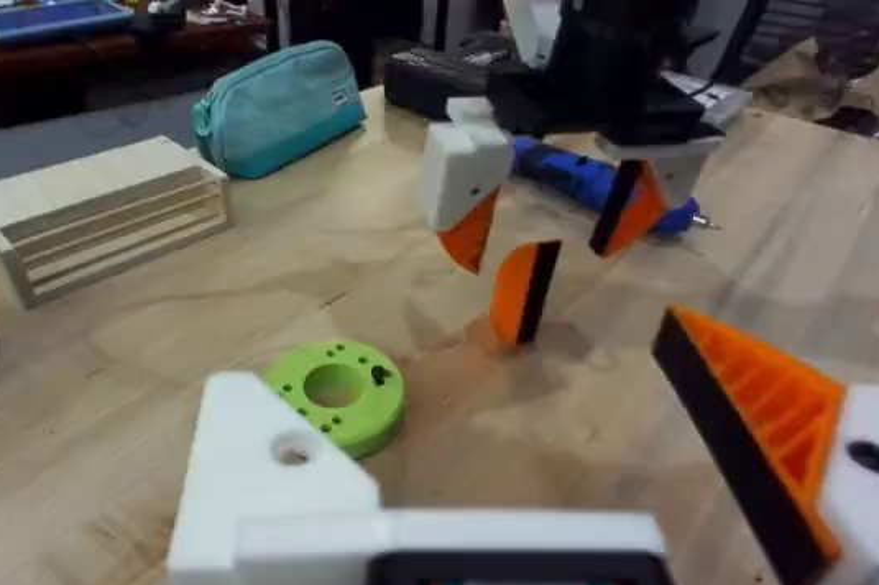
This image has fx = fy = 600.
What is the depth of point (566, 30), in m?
0.282
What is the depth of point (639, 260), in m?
0.529
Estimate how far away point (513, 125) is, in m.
0.305
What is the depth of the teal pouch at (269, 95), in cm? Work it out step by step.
True size ≈ 10.6 cm
Endpoints: (252, 61), (300, 156)
Apparent size = √((300 − 252)² + (156 − 61)²) = 106 px
Distance from the camera = focal length × true size ÷ apparent size = 600 × 10.6 ÷ 106 = 60.0 cm
